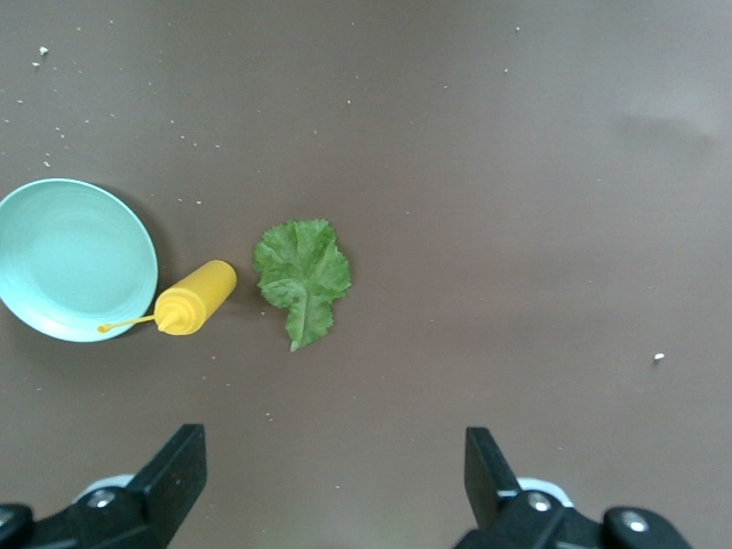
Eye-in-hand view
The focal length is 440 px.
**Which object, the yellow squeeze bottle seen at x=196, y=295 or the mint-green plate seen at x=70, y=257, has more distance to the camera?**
I'd go with the mint-green plate.

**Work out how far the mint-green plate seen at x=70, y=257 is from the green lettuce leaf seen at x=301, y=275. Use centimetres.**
Close to 28.4 cm.

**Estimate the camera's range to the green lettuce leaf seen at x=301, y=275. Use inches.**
21.6 in, roughly.

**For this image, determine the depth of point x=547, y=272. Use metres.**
Point x=547, y=272 sits about 0.573 m away.

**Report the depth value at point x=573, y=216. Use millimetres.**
It's 557 mm away.

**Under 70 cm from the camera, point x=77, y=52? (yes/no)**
yes

